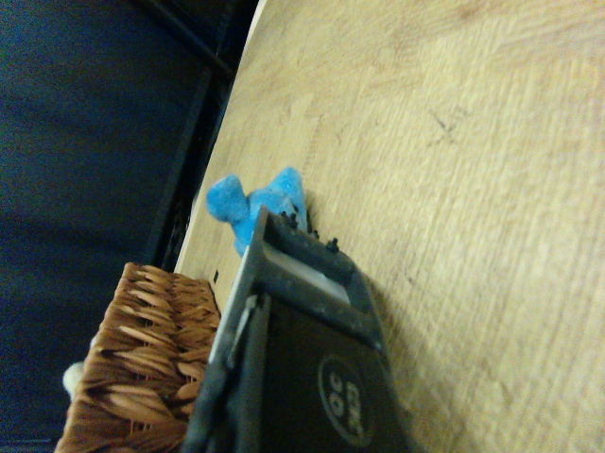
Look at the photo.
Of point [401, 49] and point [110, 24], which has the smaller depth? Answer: point [401, 49]
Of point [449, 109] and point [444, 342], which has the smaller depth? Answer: point [444, 342]
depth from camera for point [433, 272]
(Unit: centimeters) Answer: 8.1 cm
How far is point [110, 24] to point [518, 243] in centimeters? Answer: 65.8 cm
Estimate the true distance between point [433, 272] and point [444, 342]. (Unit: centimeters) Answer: 1.8 cm
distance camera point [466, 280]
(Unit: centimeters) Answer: 7.2 cm
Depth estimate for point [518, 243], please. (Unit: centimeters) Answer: 6.5 cm
